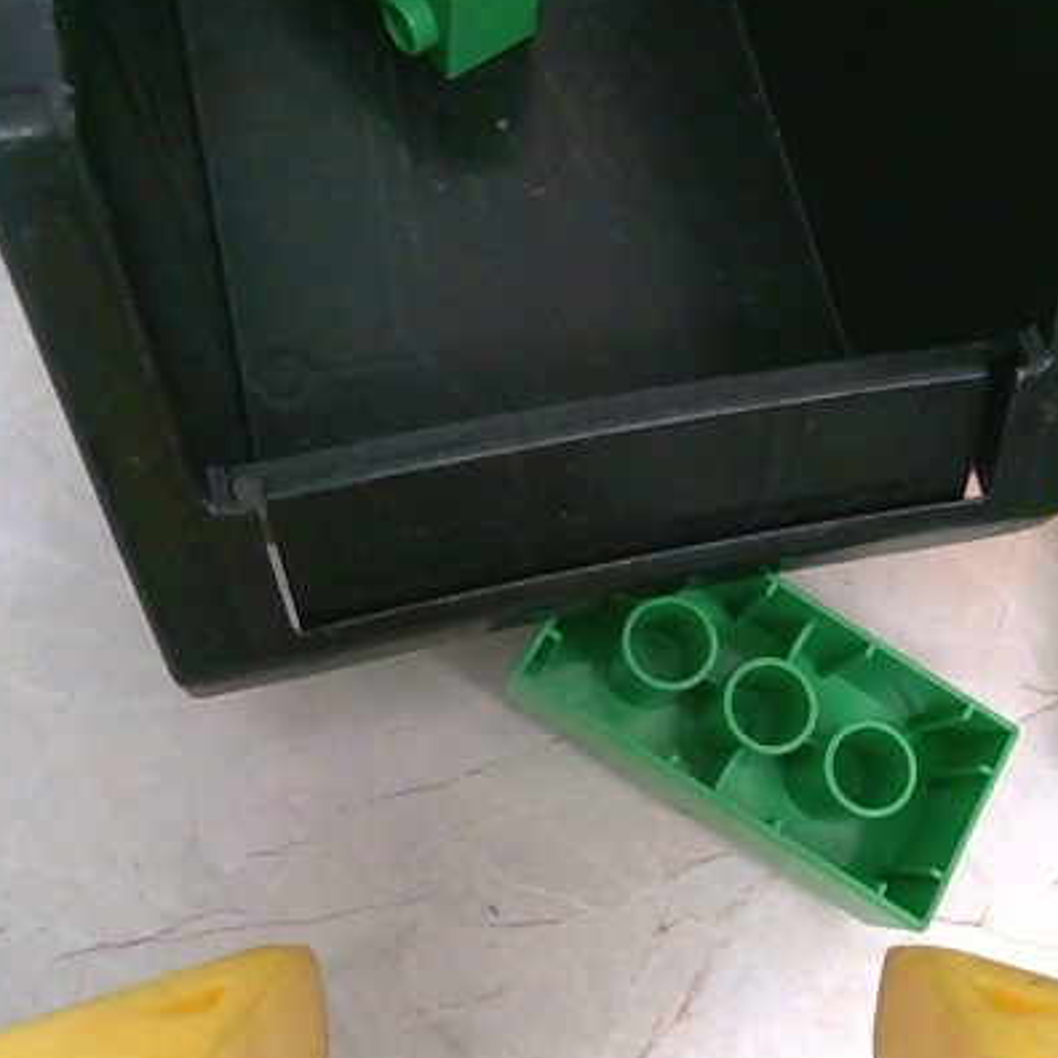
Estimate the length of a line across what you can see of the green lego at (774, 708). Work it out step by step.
Physical span ~ 3.3 cm
Endpoints: (708, 817), (832, 615)
Span in the image = sqrt((832 - 708)**2 + (817 - 615)**2) = 237 px
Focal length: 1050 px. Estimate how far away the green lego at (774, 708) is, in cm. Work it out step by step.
Distance = focal length * physical span / span in the image = 1050 * 3.3 / 237 = 14.6 cm
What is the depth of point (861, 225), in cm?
16.5
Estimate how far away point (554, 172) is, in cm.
17.7
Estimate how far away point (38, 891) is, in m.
0.14
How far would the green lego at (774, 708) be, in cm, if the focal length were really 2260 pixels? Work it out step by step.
Distance = focal length * physical span / span in the image = 2260 * 3.3 / 237 = 31.5 cm
